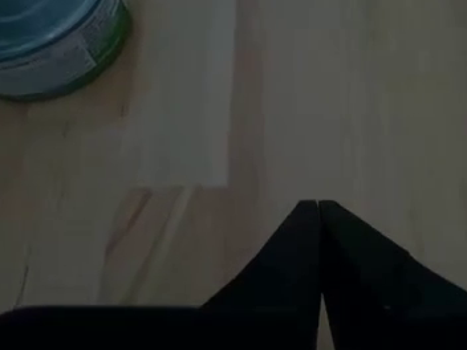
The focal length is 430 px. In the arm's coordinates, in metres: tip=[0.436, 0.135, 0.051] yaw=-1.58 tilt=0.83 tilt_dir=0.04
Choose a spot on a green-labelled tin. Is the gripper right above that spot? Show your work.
Green-labelled tin: at (17, 12)
Spot straight below the gripper: (314, 262)
Error right in the picture ~ -0.121 m
Error up in the picture ~ 0.096 m
Picture right, in the arm's axes = (cos(yaw), sin(yaw)) = (cos(-1.58), sin(-1.58)) = (-0.009, -1.000)
Picture up, in the arm's axes = (-sin(yaw), cos(yaw)) = (1.000, -0.009)
Move = error right * picture right + error up * picture up = -0.121 * (-0.009, -1.000) + 0.096 * (1.000, -0.009) = (0.097, 0.120) m
New position = tip + move = (0.436, 0.135) + (0.097, 0.120) = (0.533, 0.255) m
Distance to move = sqrt(0.097**2 + 0.120**2) = 0.154 m
Lined up (within 0.02 m)? 0.154 >= 0.02, so no
